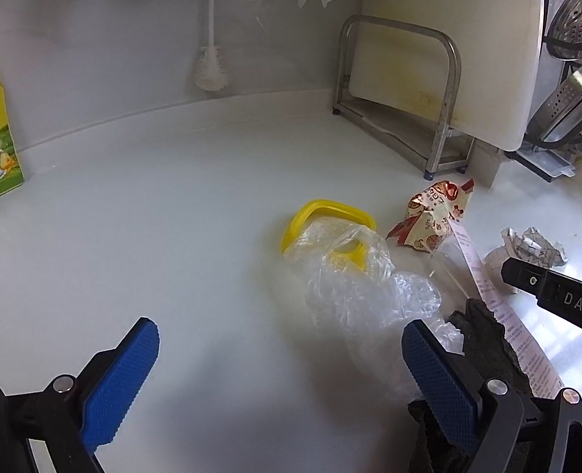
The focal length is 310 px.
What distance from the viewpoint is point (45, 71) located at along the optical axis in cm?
25.0

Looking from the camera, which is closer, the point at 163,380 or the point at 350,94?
the point at 163,380

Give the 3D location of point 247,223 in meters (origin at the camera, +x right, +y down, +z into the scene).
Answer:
(-0.037, -0.011, 0.255)

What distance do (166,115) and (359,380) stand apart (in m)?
0.39

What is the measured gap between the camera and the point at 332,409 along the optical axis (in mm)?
144

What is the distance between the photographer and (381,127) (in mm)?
380

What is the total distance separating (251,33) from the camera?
0.34m

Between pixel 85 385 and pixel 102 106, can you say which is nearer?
pixel 85 385

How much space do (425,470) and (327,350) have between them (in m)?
0.09

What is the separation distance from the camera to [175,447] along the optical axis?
12.1 cm

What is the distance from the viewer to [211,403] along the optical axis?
0.467ft

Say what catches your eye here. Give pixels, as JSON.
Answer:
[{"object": "clear plastic bag", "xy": [359, 290]}]

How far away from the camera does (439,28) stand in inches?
9.79

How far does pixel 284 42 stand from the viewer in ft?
1.22

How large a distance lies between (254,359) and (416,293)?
0.10m

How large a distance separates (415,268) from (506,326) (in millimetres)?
87

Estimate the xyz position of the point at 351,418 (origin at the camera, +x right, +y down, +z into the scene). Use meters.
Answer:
(0.033, 0.097, 0.140)

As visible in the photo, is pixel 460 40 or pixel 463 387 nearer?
pixel 463 387
